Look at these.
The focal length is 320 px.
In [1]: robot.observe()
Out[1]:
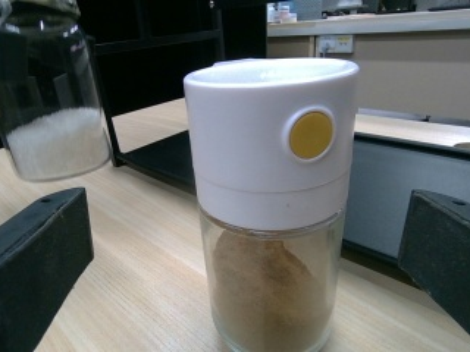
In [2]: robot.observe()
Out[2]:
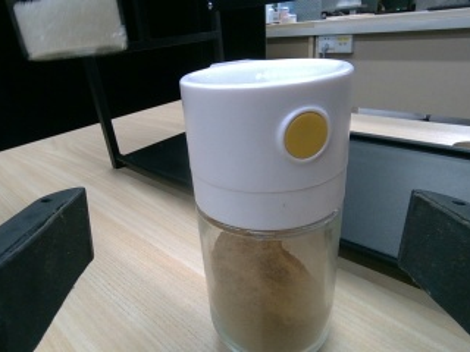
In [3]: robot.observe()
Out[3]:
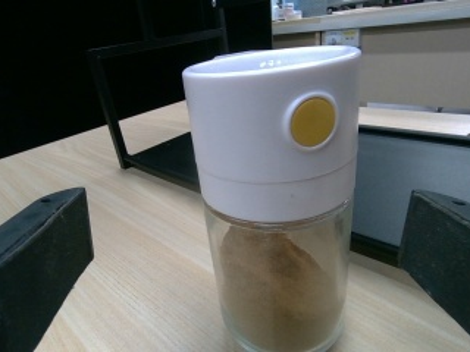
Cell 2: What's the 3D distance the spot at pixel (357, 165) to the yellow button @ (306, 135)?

26 cm.

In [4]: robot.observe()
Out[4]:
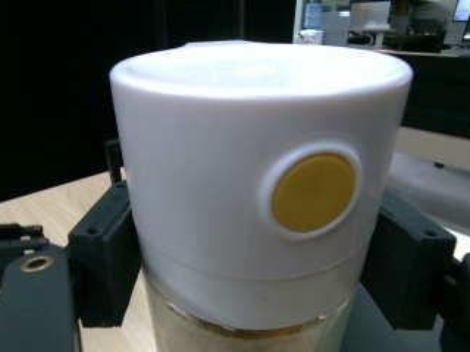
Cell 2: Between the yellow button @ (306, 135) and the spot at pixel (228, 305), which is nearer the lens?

The yellow button @ (306, 135).

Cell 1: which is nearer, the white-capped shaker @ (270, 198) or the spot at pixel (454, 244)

The spot at pixel (454, 244).

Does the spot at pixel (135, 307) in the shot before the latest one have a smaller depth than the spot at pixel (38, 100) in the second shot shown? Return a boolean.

True

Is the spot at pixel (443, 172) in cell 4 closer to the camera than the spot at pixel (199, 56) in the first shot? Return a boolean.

False

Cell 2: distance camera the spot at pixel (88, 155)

44 cm.

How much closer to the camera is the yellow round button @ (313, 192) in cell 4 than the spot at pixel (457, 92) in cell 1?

135 cm.

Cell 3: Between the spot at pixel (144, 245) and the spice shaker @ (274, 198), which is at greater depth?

The spot at pixel (144, 245).

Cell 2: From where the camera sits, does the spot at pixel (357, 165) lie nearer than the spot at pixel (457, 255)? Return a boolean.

False

